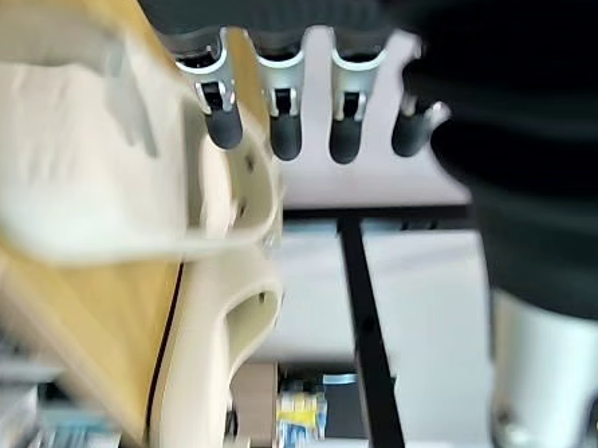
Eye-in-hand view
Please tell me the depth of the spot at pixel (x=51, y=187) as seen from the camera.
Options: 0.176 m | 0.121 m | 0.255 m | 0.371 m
0.121 m
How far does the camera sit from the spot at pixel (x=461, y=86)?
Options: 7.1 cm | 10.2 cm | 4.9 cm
4.9 cm
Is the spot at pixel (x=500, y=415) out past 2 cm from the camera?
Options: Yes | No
Yes
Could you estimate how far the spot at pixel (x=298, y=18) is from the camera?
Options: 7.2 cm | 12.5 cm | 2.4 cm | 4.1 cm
7.2 cm
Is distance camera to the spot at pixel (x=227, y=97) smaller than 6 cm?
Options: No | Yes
No
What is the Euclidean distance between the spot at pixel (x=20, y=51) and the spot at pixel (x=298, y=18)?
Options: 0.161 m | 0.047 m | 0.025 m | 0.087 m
0.087 m
